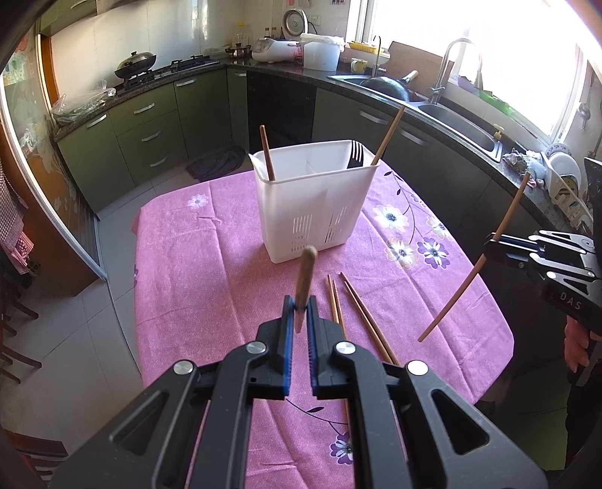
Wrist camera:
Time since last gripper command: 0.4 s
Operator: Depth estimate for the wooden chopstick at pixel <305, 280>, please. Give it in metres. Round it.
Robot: 0.12m
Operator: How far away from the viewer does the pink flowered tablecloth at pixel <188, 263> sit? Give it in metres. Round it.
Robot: 0.33m
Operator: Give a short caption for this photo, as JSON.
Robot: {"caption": "Robot grippers handling wooden sticks over a table in a kitchen"}
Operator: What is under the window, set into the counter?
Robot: It is a metal kitchen sink.
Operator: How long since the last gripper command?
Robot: It has been 0.4 s since the last gripper command.
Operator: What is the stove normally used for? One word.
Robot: Cooking
